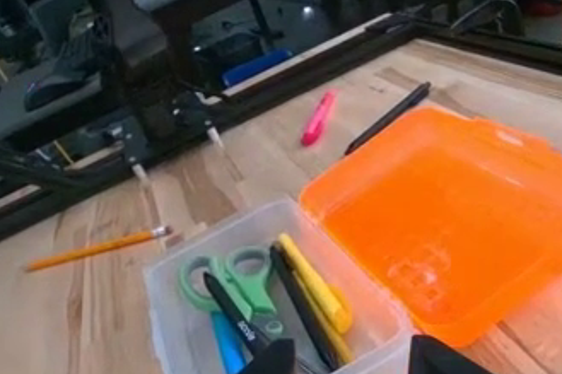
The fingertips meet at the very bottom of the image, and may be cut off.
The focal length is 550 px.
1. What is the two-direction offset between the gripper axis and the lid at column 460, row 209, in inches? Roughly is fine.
Right 4 inches, then down 2 inches.
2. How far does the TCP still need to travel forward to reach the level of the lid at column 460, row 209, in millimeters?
288 millimeters.
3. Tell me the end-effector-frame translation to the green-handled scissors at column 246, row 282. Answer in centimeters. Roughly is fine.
Left 5 centimeters, then down 10 centimeters, then forward 27 centimeters.
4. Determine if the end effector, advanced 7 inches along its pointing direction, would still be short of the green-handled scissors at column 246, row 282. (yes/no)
Yes.
